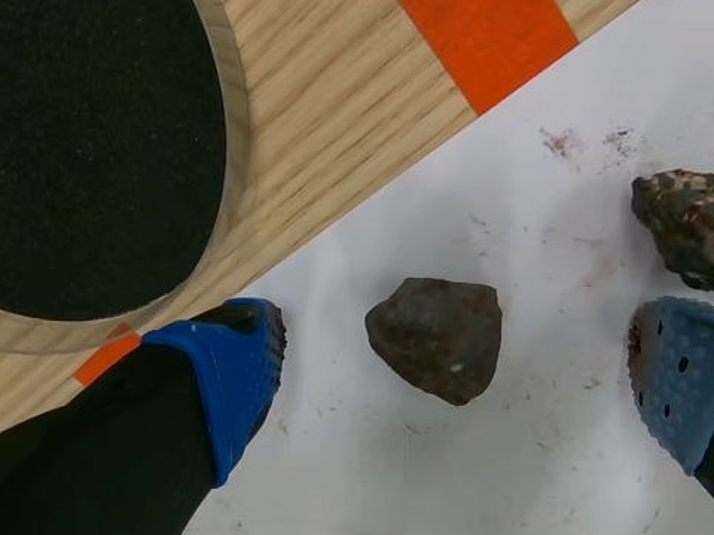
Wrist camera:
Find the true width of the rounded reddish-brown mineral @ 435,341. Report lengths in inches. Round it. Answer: 1 in.
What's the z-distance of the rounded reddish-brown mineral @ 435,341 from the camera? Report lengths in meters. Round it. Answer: 0.10 m.
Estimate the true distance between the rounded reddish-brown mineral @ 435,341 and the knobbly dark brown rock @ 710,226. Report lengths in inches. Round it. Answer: 2 in.
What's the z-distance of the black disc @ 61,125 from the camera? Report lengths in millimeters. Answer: 103 mm.
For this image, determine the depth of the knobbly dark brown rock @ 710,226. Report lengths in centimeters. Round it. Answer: 9 cm.
